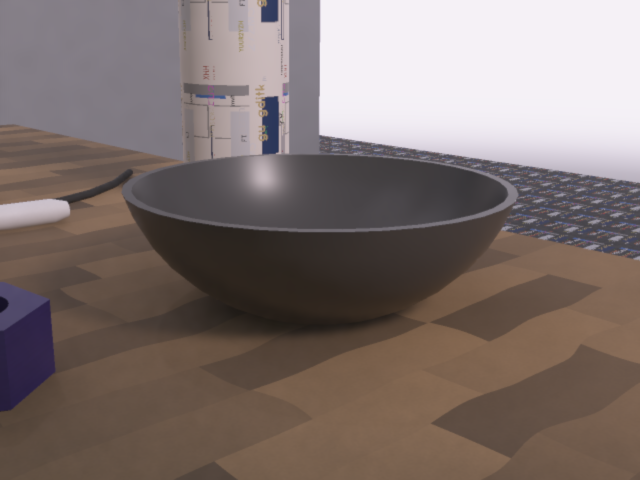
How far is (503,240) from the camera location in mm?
351

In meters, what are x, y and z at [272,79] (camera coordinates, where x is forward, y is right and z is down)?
(0.386, -0.022, -0.076)

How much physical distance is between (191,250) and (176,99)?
13.452ft

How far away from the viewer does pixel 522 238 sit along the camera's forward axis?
0.354 meters

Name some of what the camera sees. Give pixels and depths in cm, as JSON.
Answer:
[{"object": "bowl", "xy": [319, 258], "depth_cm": 21.3}]

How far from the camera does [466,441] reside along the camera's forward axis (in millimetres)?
183

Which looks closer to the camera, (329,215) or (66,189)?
(329,215)

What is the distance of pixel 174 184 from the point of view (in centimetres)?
29.5

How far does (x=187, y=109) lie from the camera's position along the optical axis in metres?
0.392

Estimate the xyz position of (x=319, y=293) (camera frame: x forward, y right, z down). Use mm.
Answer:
(224, 0, 15)

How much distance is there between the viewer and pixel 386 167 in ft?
1.054

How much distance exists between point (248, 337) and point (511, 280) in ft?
0.351

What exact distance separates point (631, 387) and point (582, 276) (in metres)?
0.096

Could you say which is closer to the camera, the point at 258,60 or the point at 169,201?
the point at 169,201

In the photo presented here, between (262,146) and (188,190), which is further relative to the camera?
(262,146)

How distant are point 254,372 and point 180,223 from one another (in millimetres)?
45

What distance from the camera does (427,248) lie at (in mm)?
219

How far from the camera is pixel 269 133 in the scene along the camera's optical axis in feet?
1.284
